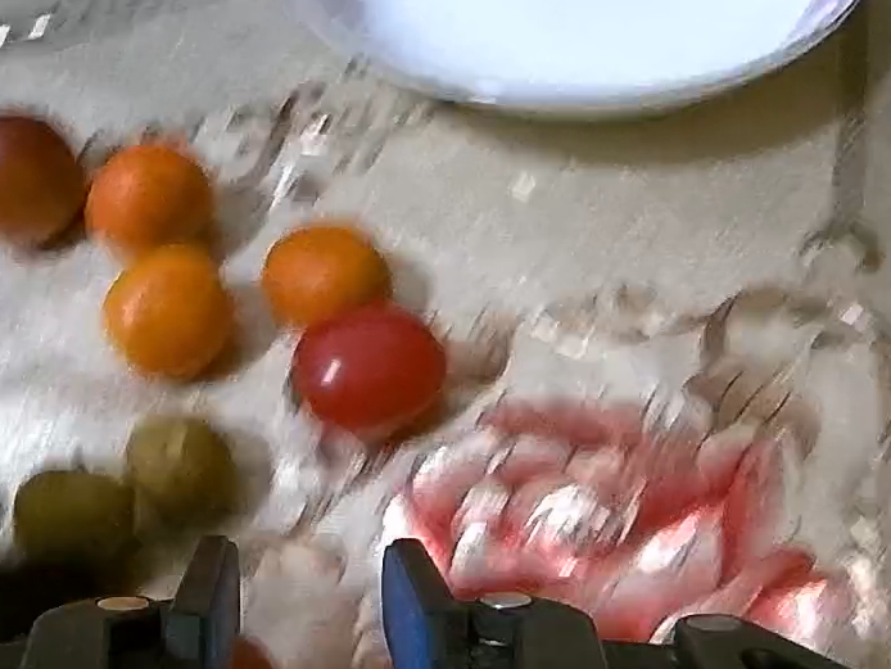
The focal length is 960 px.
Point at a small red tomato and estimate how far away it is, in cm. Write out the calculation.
Pixel: (371, 367)
Edge pixels: (303, 405), (437, 337)
Apparent size = √((437 − 303)² + (405 − 337)²) = 150 px
True size ≈ 3.2 cm
Distance from the camera = focal length × true size / apparent size = 960 × 3.2 / 150 = 20.5 cm
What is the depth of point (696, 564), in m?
0.177
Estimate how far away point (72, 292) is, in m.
0.264
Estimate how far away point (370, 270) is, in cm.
21.9
